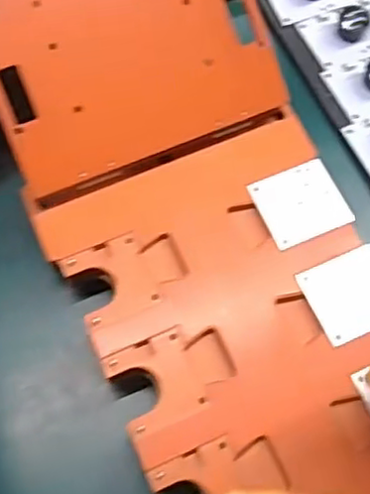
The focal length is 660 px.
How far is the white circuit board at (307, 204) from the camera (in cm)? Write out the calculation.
Opposite edges: (262, 220), (338, 189)
Actual size ≈ 4.7 cm
Size in pixels = sqrt((338 - 262)^2 + (220 - 189)^2) = 82 px
Distance from the camera = focal length * actual size / size in pixels = 660 * 4.7 / 82 = 37.8 cm
